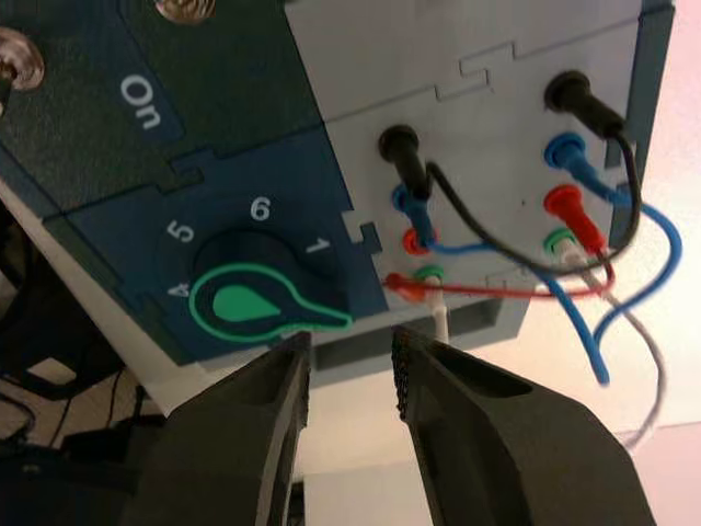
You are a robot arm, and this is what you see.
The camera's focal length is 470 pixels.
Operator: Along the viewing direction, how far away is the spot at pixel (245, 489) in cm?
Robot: 6.8
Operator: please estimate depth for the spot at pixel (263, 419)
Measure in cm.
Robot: 7.9
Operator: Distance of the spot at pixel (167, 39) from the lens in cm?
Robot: 13.3
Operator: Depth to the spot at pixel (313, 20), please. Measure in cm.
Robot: 13.5
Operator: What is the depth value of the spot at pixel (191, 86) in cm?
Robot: 14.3
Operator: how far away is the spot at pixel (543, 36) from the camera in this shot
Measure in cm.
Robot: 14.6
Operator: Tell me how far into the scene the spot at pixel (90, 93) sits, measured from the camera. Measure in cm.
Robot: 14.0
